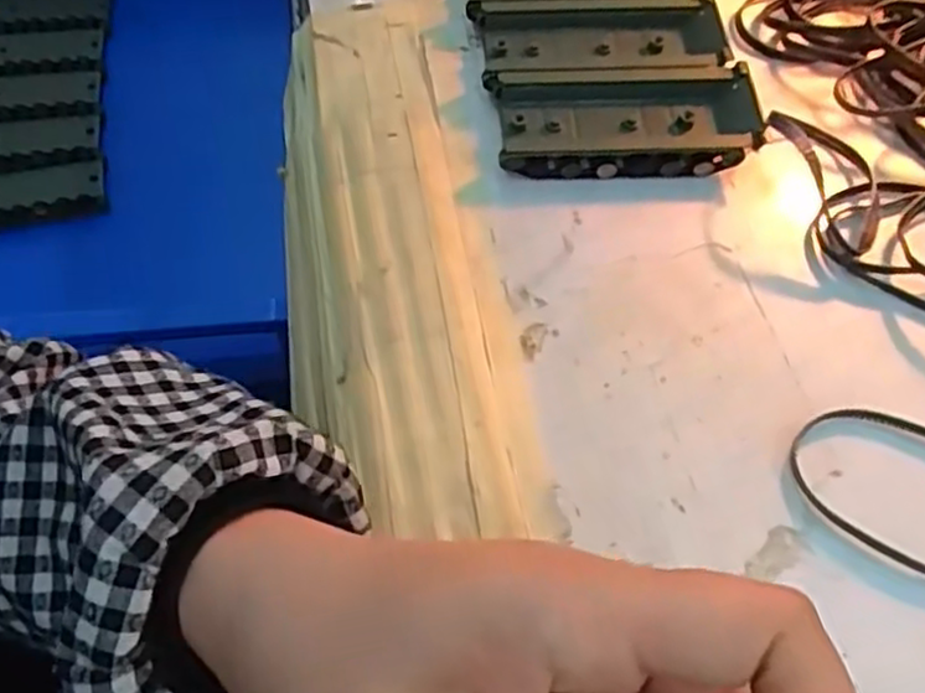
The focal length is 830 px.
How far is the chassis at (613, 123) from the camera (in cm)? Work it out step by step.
Endpoints: (500, 134), (762, 118)
Physical size ≈ 10.4 cm
Apparent size = √((762 − 500)² + (134 − 118)²) = 262 px
Distance = focal length × physical size / apparent size = 830 × 10.4 / 262 = 32.9 cm
